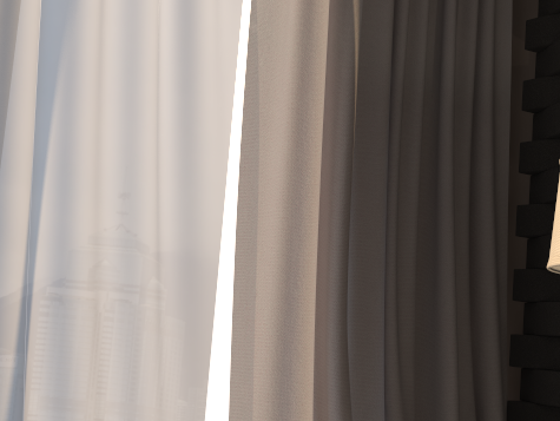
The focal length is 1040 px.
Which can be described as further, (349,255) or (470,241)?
(470,241)

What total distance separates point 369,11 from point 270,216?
2.34ft

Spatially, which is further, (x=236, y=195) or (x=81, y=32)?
(x=236, y=195)

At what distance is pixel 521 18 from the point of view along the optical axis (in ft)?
11.3

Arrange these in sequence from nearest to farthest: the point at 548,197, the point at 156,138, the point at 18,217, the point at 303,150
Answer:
the point at 18,217 → the point at 156,138 → the point at 303,150 → the point at 548,197

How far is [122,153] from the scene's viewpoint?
8.59 feet

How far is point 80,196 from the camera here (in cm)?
251

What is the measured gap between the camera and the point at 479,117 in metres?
3.28

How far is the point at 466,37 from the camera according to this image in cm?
329

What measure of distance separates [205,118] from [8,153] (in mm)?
555

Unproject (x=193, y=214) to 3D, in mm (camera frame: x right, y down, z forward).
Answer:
(-225, 9, 2725)

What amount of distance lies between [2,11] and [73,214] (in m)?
0.51

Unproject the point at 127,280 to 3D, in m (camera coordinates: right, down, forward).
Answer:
(-0.38, 0.17, 2.60)

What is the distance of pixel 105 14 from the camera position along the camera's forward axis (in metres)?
2.62

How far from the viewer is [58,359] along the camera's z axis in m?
2.50

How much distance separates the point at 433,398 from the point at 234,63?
1120 millimetres

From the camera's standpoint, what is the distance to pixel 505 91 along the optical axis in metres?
3.34

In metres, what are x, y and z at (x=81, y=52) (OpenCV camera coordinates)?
(-0.48, -0.39, 2.53)

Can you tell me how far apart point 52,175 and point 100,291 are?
31 centimetres

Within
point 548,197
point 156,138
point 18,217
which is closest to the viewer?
point 18,217

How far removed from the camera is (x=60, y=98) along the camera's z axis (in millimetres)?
2543

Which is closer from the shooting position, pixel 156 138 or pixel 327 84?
pixel 156 138

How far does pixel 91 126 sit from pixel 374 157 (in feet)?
2.83
